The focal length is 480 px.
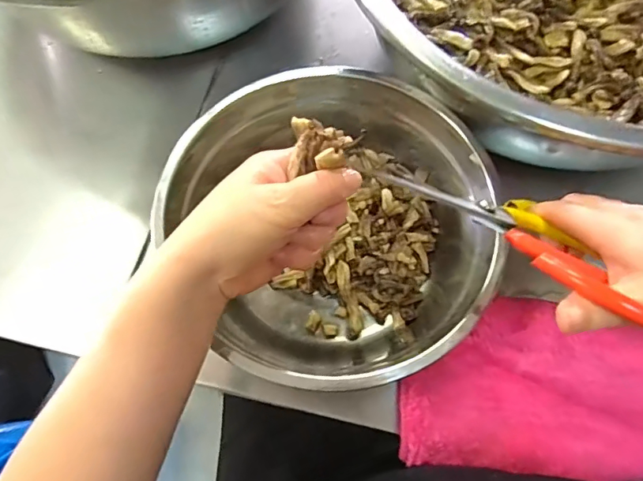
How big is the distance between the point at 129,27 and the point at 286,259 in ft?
1.043

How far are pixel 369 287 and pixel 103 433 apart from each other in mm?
226

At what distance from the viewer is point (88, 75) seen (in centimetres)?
48.9

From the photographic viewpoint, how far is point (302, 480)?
1.550 feet

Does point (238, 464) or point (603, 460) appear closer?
point (603, 460)

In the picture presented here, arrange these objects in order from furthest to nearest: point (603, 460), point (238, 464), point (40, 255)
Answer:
point (238, 464) → point (40, 255) → point (603, 460)

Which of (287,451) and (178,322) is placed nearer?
(178,322)

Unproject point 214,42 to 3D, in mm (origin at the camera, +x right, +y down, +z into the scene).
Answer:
(-111, -206, 495)

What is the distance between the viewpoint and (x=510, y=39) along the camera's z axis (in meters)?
0.394

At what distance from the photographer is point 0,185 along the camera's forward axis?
435 mm

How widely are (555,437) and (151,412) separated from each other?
0.289 m

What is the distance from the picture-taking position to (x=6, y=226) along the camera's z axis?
0.422m

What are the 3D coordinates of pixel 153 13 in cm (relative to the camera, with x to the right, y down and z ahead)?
(-15.9, -21.6, 45.1)

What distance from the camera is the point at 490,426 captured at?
1.158ft

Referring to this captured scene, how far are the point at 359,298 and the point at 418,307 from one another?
0.050 meters

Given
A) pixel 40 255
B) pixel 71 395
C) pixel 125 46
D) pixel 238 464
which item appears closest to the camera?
pixel 71 395

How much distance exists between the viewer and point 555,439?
0.355m

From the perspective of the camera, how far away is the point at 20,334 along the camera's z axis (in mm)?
402

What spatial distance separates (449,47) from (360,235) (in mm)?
173

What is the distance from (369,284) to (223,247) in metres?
0.177

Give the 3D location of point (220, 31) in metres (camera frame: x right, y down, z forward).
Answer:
(-0.103, -0.214, 0.485)

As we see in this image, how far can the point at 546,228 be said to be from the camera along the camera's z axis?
12.23 inches
